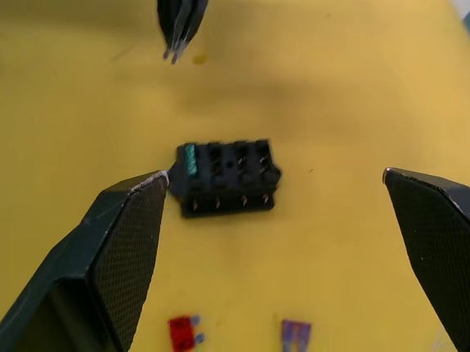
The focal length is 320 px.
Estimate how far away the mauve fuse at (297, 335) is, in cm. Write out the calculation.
True size ≈ 1.8 cm
Edge pixels: (281, 335), (309, 335)
Size in the image = 309 - 281 = 28 px
Distance = focal length · true size / size in the image = 320 · 1.8 / 28 = 20.6 cm
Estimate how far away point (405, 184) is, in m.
0.092
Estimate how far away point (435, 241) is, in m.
0.077
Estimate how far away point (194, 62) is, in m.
0.273
